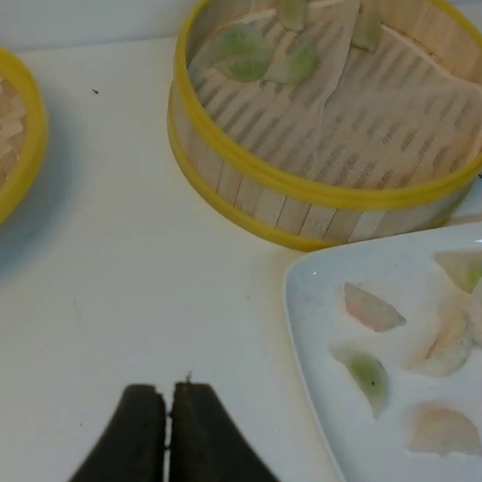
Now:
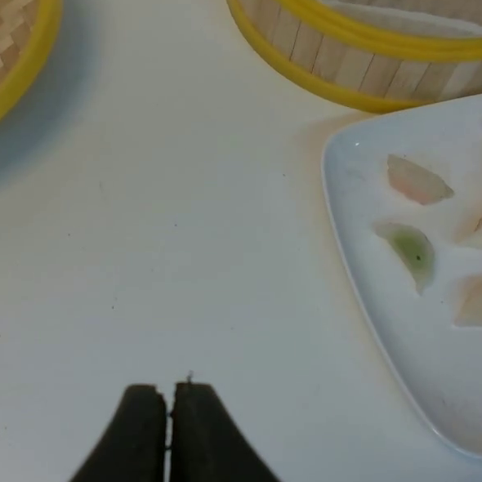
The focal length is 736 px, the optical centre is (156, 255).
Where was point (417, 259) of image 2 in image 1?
[372, 384]
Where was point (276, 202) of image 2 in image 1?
[241, 324]
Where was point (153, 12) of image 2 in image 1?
[131, 142]
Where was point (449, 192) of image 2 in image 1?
[401, 320]
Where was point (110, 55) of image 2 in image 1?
[89, 180]
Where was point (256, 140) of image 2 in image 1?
[222, 264]
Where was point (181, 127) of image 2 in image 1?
[153, 249]
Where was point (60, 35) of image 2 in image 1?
[43, 160]
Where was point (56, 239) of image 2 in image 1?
[29, 354]
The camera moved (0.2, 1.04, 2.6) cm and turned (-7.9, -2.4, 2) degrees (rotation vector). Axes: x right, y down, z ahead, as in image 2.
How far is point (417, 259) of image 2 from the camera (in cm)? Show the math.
Same point in image 1: (372, 384)
Lens distortion: small
With the camera's turn undone = (372, 384) rotated by (7.9, 2.4, -2) degrees = (405, 274)
Shift in y = 274 - 259 = 15 px
Pixels from centre = 274 - 255 = 19 px
Depth = (focal length * move down - pixels from centre * move ahead) / shift = (736 * 1.04 - 19 * 2.6) / 15 = (765.44 - 49.4) / 15 = 716.04 / 15 = 47.7 cm
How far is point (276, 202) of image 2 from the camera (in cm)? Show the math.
Same point in image 1: (241, 324)
Lens distortion: small
With the camera's turn undone = (241, 324) rotated by (7.9, 2.4, -2) degrees = (273, 219)
Shift in y = 219 - 202 = 17 px
Pixels from centre = 219 - 255 = -36 px
Depth = (focal length * move down - pixels from centre * move ahead) / shift = (736 * 1.04 - (-36) * 2.6) / 17 = (765.44 - (-93.6)) / 17 = 859.04 / 17 = 50.5 cm
